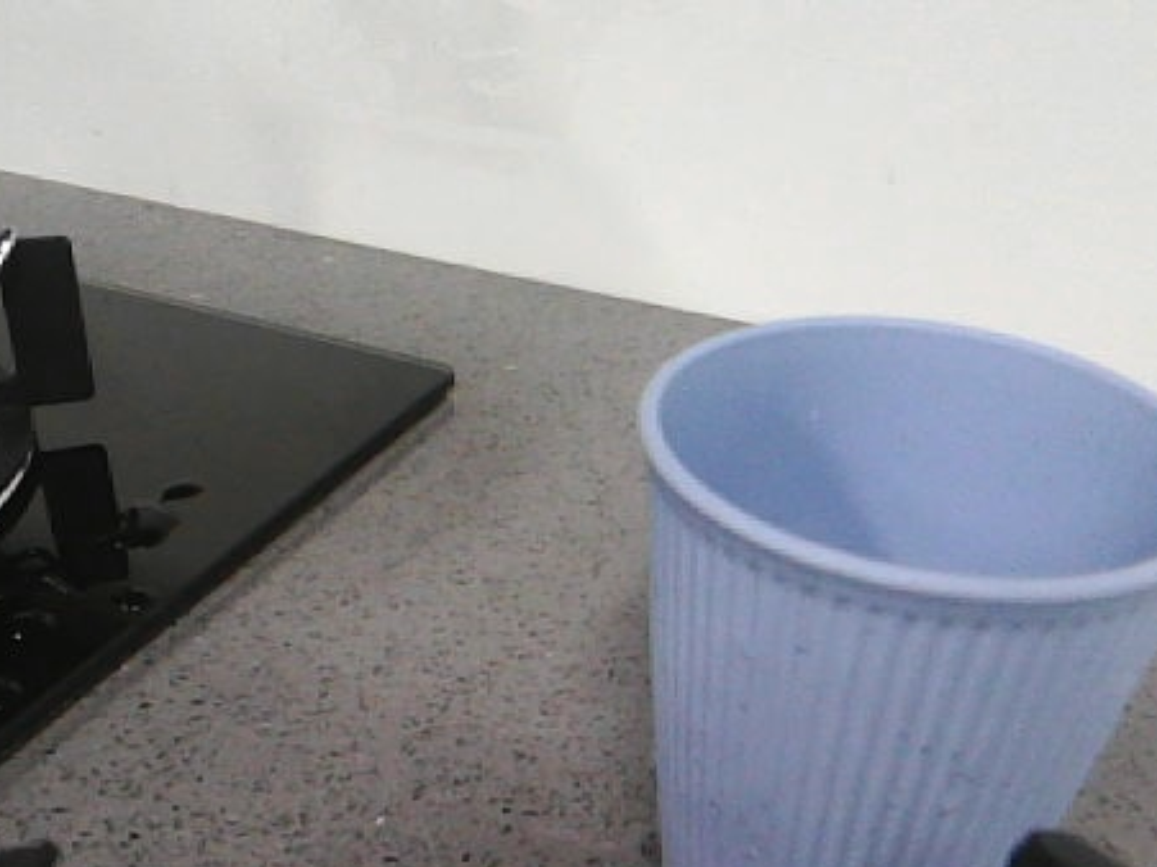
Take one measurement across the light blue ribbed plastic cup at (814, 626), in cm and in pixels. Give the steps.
Real size ~ 7.0 cm
Opposite edges: (655, 532), (1079, 784)
Size in the image = sqrt((1079 - 655)**2 + (784 - 532)**2) = 493 px
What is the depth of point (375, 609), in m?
0.32
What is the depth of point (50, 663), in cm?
28.8
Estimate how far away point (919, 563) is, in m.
0.23
